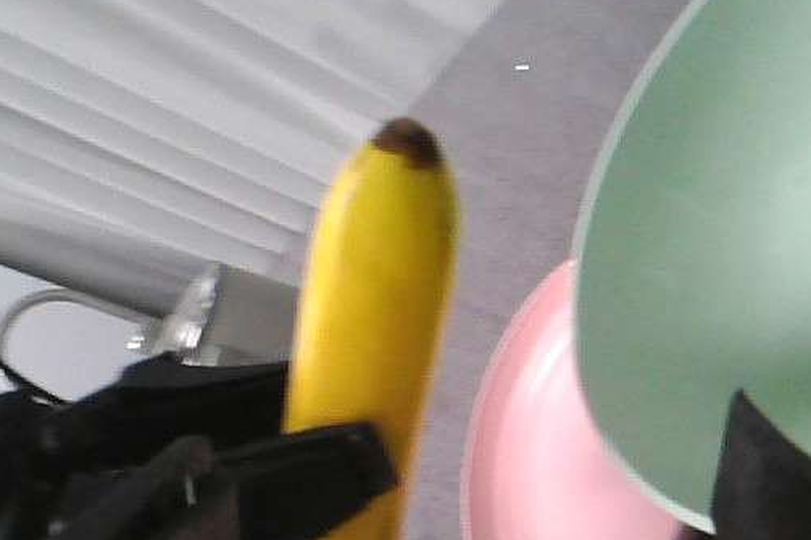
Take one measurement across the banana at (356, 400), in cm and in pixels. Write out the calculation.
Actual size ≈ 3.8 cm
Edge pixels: (289, 388), (420, 412)
Size in pixels = √((420 − 289)² + (412 − 388)²) = 133 px
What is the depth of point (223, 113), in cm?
107.4
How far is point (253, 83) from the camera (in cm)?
100.6
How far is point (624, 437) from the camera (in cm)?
25.0
